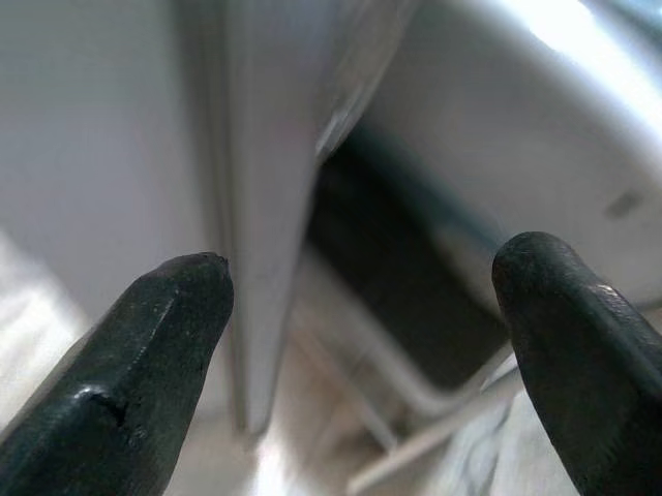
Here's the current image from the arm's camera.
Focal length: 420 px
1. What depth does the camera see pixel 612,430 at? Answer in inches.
roughly 2.5 in
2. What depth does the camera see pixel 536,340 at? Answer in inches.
roughly 3.3 in
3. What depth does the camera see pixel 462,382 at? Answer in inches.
roughly 17.1 in
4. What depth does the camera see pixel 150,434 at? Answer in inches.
roughly 2.5 in
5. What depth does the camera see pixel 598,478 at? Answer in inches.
roughly 2.6 in
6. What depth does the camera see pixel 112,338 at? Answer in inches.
roughly 2.5 in
